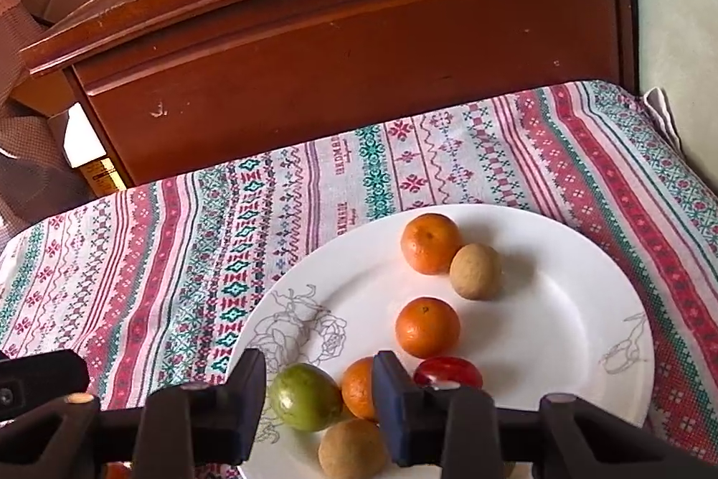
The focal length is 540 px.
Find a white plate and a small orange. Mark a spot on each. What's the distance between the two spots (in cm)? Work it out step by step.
White plate: at (566, 325), depth ≈ 23.3 cm
Small orange: at (427, 329), depth ≈ 23.7 cm
Gap in the image plane ≈ 6.9 cm
Depth gap = 23.7 - 23.3 = 0.4 cm
Total distance = sqrt(gap in the image plane^2 + depth gap^2) = sqrt(6.9^2 + 0.4^2) = 6.9 cm
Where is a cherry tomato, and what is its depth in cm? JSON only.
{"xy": [438, 370], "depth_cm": 22.1}
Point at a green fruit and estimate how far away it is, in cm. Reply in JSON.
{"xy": [303, 397], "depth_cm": 22.2}
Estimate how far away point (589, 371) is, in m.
0.208
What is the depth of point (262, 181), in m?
0.410
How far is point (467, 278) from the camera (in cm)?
25.5
